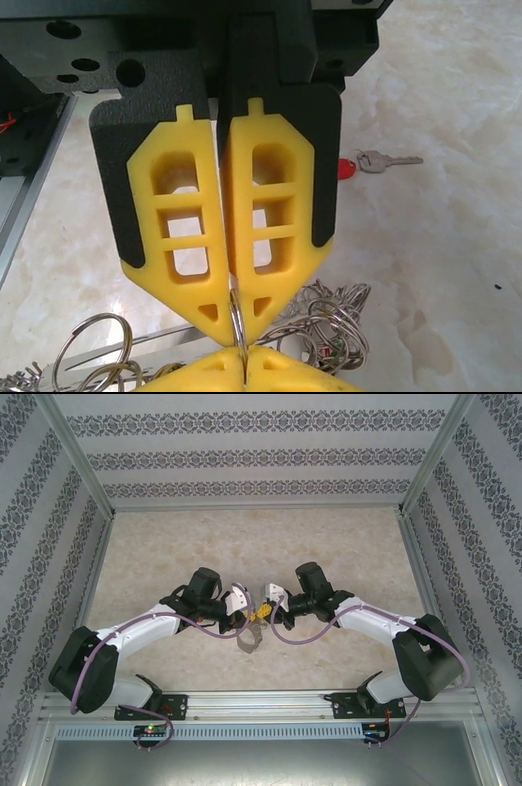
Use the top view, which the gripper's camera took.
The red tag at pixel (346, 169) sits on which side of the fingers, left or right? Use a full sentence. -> The side of the gripper that the red tag at pixel (346, 169) is on is the right.
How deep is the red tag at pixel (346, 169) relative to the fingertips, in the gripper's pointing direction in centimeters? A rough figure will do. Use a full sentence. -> The gripper's remaining advance to be level with the red tag at pixel (346, 169) is 22 centimeters.
